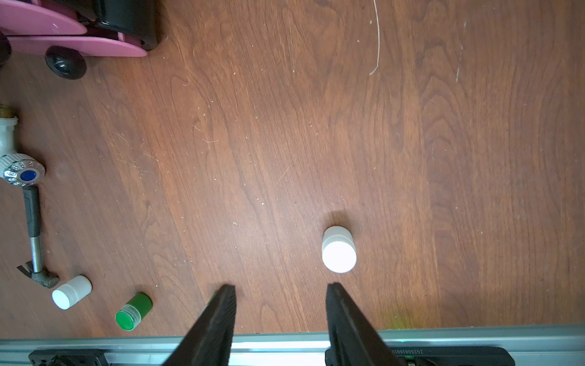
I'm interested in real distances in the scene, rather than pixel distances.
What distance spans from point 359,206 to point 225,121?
16.9 centimetres

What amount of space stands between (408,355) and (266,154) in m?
0.264

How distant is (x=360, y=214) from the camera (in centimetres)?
22.0

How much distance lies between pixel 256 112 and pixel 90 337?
0.494 metres

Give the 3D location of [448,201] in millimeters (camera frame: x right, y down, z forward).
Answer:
(159, 19, 198)

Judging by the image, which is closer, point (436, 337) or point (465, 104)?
point (465, 104)

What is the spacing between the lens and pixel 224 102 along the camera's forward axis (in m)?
0.223

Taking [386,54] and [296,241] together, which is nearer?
[386,54]

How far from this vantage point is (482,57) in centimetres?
16.7

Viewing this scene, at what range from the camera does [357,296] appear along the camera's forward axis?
244 millimetres

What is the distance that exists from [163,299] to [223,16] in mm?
364

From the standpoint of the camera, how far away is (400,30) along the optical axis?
0.174 metres

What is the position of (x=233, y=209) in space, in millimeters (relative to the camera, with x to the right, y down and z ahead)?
(-62, 34, 253)

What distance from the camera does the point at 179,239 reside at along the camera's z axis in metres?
0.282

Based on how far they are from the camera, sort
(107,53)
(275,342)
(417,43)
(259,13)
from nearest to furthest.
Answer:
(417,43) < (259,13) < (107,53) < (275,342)

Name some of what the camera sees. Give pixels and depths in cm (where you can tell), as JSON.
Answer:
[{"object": "green-lidded can", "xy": [133, 312], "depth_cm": 29.4}, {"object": "brown wooden bench", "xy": [411, 126], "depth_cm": 18.9}, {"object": "small metal hammer", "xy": [34, 241]}]

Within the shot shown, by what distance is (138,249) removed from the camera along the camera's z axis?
0.990 ft

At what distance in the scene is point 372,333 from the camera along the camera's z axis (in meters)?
0.068
